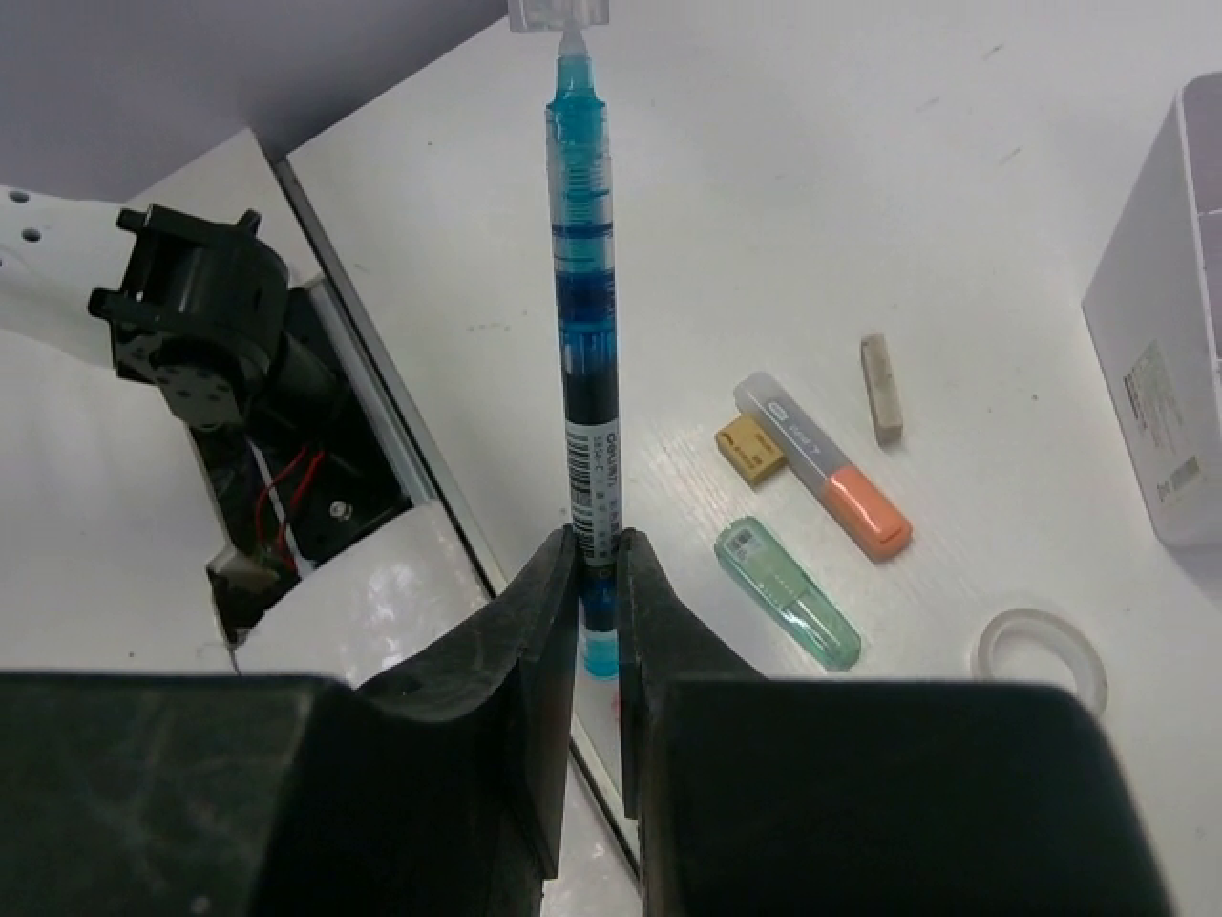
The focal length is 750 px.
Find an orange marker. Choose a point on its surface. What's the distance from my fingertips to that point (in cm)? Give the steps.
Where the fingertips would meet: at (597, 549), depth ≈ 14.9 cm
Orange marker: at (881, 530), depth ≈ 35.2 cm
Forward = object depth − fingertip depth = 35.2 − 14.9 = 20.3 cm
Right of the fingertips ≈ 12.5 cm
Down from the fingertips ≈ 1.7 cm
Distance = √(forward² + right² + down²) = √(20.3² + 12.5² + 1.7²) = 23.9 cm
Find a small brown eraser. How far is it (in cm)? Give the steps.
Position in the image: (745, 444)
Edge pixels: (728, 424), (770, 474)
Size in the image = √((770 − 728)² + (474 − 424)²) = 65 px
Physical size ≈ 3.5 cm
Distance = focal length × physical size / size in the image = 750 × 3.5 / 65 = 40.4 cm
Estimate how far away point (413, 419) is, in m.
0.463
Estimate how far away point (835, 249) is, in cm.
44.1
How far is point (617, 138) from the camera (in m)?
0.519
